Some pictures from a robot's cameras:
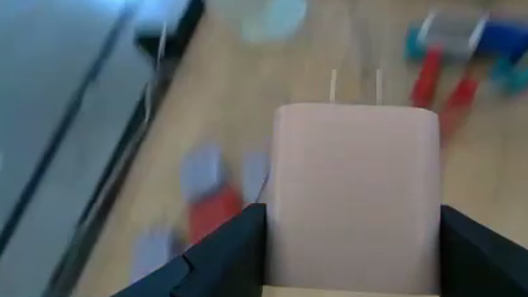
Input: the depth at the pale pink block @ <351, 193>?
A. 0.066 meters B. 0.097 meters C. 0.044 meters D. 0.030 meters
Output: B
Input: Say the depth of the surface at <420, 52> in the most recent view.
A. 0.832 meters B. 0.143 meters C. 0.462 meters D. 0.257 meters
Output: C
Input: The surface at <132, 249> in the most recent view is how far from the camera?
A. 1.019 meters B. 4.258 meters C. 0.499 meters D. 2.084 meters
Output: C
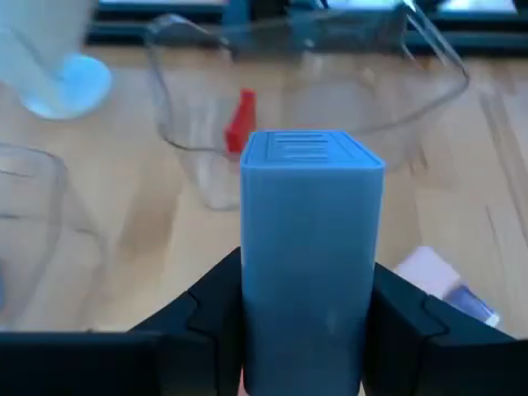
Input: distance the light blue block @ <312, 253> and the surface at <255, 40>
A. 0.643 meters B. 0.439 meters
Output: B
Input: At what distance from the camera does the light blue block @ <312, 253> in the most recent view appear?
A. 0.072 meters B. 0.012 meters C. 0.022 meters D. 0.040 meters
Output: A
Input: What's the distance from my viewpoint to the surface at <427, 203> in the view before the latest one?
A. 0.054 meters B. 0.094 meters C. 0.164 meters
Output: B
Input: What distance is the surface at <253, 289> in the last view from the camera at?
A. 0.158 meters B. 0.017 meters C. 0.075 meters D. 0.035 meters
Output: C
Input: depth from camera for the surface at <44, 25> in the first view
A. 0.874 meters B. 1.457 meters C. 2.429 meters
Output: C
